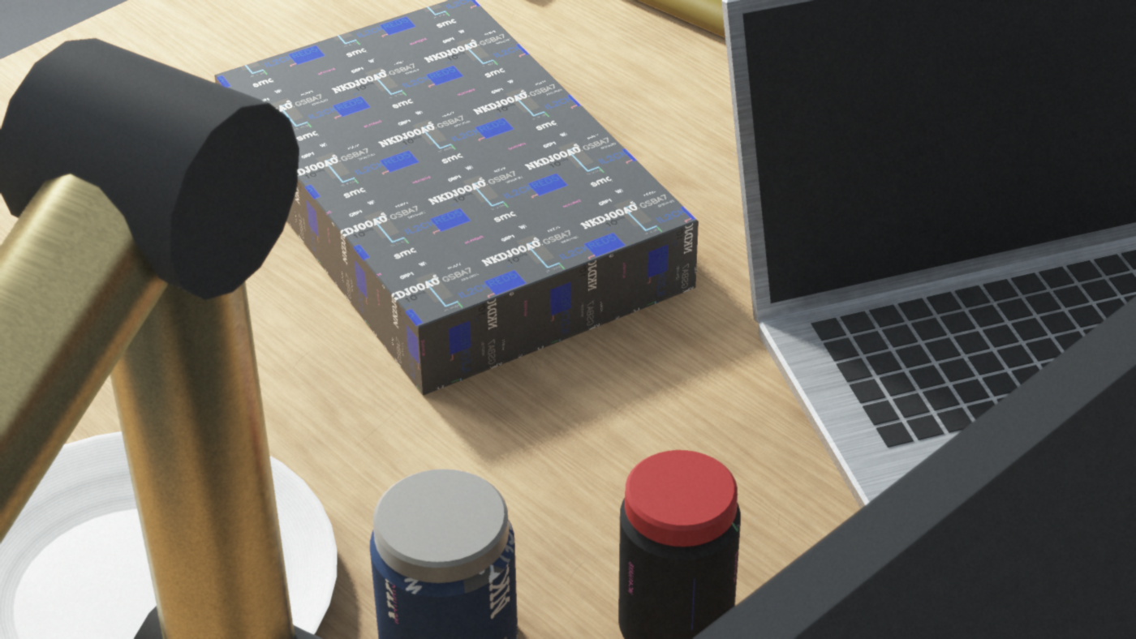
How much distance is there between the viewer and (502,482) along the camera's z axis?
3.993 ft

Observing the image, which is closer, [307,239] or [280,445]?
[280,445]

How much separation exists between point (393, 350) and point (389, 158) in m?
0.136

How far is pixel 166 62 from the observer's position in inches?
60.25

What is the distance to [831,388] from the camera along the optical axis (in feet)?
4.121

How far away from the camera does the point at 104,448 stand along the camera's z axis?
47.78 inches

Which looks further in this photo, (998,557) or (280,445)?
(280,445)

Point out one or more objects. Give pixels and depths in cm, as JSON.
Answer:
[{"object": "box", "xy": [466, 193], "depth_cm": 132.6}]

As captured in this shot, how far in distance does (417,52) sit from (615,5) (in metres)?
0.202

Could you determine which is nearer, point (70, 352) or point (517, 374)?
point (70, 352)

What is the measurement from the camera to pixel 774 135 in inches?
49.87

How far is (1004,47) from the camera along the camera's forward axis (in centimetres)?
129.2

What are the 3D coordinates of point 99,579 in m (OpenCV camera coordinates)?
(-0.252, 0.140, 1.159)

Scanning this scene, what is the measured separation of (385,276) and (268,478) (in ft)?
1.329

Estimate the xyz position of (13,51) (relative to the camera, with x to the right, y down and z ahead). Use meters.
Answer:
(-0.826, -0.399, 3.214)

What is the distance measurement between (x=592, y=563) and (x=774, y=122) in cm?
28.7

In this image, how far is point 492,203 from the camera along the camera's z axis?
131.8 cm

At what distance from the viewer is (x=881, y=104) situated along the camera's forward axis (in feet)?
4.201
